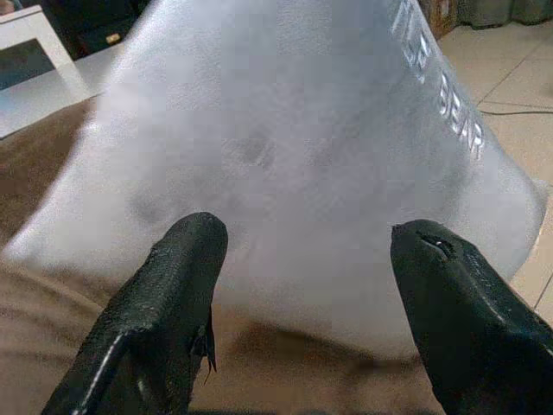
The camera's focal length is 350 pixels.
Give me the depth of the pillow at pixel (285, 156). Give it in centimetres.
17.0 centimetres
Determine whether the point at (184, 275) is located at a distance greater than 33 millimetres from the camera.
yes
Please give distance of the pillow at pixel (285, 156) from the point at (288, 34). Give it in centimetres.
5.3 centimetres
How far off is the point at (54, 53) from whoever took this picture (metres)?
1.135 metres
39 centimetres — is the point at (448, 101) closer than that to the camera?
yes
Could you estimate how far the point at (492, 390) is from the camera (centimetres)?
6.1 centimetres
